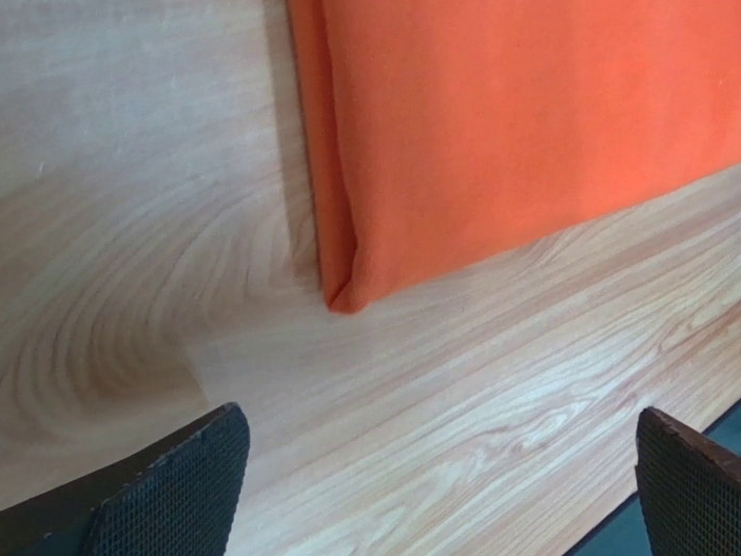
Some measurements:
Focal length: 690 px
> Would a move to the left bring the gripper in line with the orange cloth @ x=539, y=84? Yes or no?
no
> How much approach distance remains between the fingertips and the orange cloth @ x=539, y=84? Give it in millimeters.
81 mm
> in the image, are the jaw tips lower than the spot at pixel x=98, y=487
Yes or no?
no
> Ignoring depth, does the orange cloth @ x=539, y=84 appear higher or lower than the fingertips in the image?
higher
